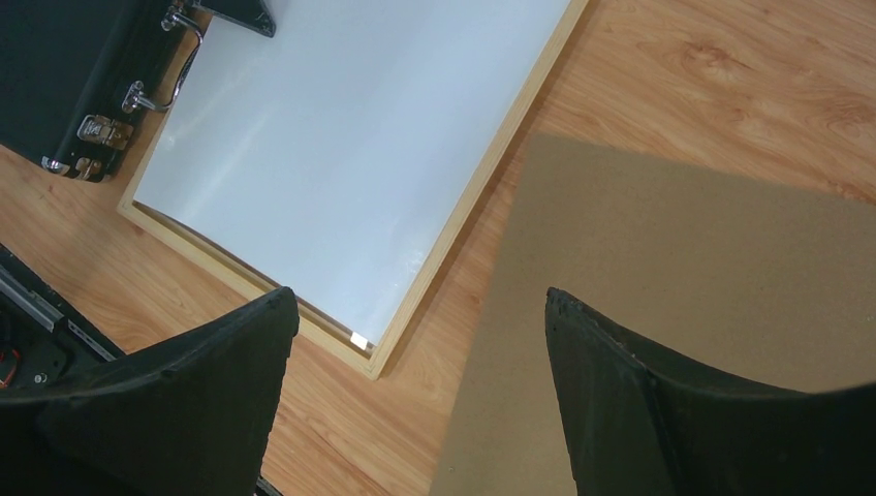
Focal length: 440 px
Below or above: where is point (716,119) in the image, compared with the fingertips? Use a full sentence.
In the image, point (716,119) is above the fingertips.
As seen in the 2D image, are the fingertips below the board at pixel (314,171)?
Yes.
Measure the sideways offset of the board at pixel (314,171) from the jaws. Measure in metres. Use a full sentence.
Centering the tool tip on the board at pixel (314,171) calls for a sideways translation of 0.114 metres left.
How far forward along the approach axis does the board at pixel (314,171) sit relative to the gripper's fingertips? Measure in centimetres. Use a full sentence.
Along the gripper's pointing direction, the board at pixel (314,171) lies ahead of the fingertips by 25.8 centimetres.
